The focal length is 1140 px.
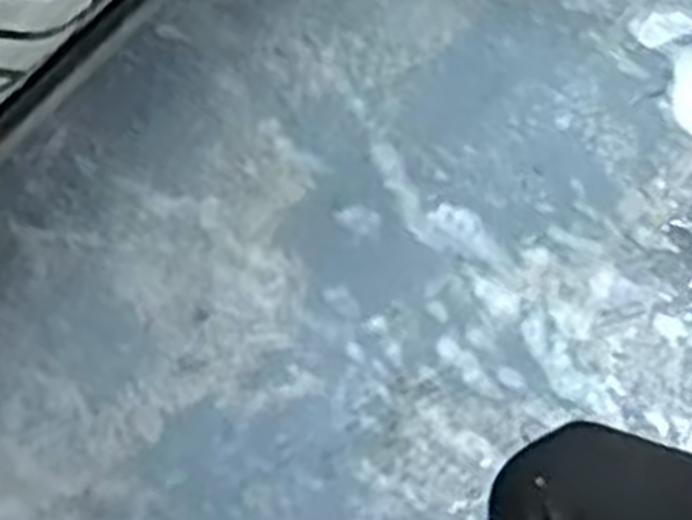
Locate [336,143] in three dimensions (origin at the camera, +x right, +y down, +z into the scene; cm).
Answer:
(-1.1, -13.5, 131.6)

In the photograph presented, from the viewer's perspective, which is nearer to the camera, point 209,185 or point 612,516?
point 612,516

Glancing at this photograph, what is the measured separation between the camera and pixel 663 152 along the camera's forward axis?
1.256 metres

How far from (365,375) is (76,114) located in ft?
1.684

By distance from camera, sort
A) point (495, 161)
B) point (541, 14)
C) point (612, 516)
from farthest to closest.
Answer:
point (541, 14) → point (495, 161) → point (612, 516)

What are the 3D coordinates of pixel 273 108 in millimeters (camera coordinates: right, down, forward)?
(-87, -181, 1358)

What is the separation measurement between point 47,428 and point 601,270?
571 mm

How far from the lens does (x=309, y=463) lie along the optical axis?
106.3 cm

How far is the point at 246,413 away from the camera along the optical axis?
3.602 ft

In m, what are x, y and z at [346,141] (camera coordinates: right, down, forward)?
(0.000, -0.137, 1.314)

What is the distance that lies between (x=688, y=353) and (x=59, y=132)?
2.486ft

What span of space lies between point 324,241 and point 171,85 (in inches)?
12.56

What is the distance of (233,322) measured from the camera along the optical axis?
116.8cm

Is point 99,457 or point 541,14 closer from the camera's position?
point 99,457

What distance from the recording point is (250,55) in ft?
4.666

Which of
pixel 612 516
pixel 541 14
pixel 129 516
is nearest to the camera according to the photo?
pixel 612 516

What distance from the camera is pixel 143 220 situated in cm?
126.9

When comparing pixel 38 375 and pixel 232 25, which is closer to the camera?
pixel 38 375

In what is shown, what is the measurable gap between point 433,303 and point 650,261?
0.759ft

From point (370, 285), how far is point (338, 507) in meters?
0.255

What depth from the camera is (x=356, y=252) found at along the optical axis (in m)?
1.222

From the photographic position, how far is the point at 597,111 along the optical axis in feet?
4.290

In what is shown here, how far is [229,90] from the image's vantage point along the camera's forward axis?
1.387m
